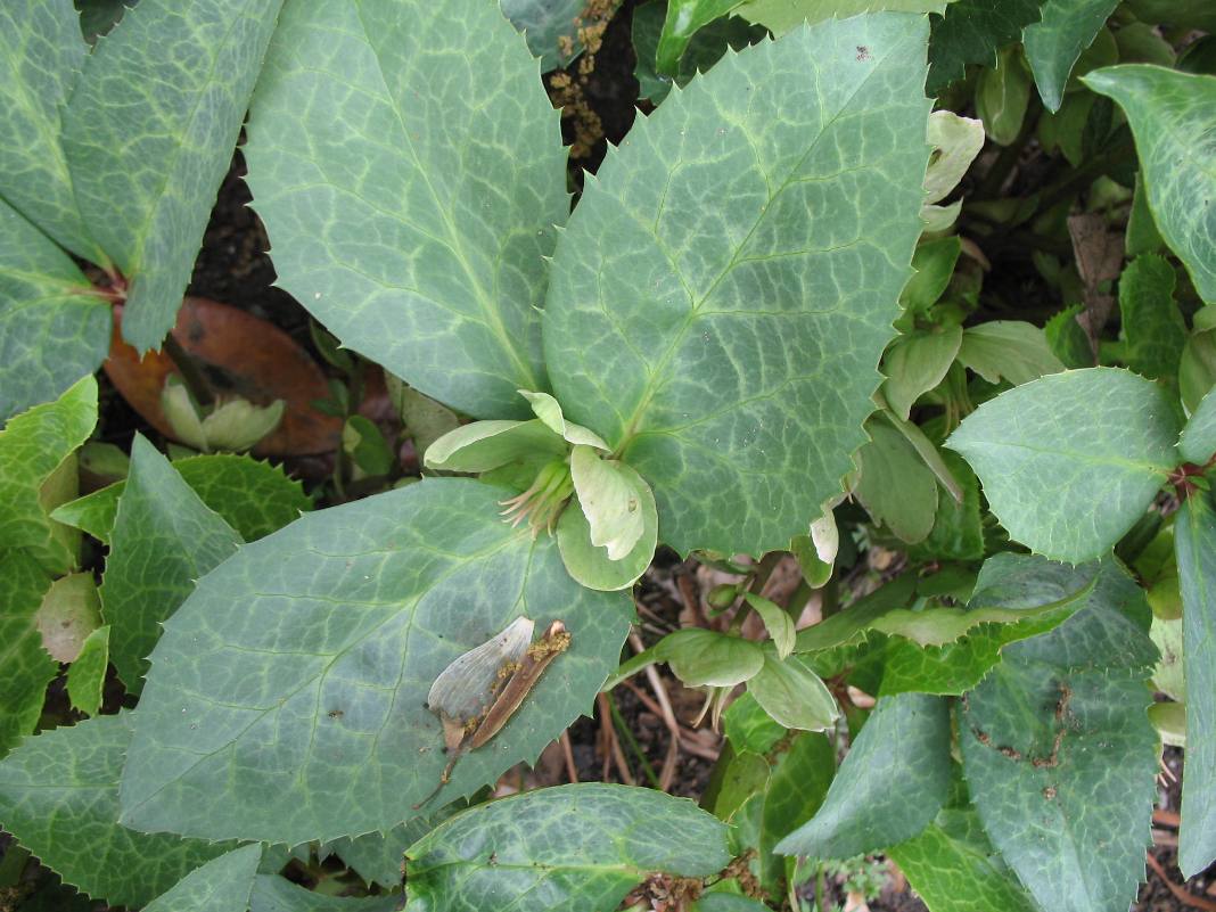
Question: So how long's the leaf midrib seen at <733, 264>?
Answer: That's around 9.0 cm.

